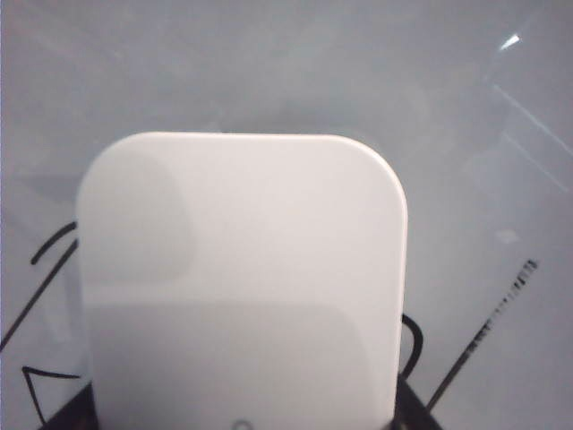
What's the depth of the spot at pixel (x=281, y=238) in this frame?
86 millimetres

Depth to the eraser at pixel (x=243, y=279), please.
87 millimetres

Camera distance of the spot at pixel (x=307, y=194)?
85 millimetres

Camera-to-spot at pixel (x=105, y=322) range?
86 millimetres

The eraser at pixel (x=243, y=279) is how far from the spot at pixel (x=373, y=236)?
29 millimetres

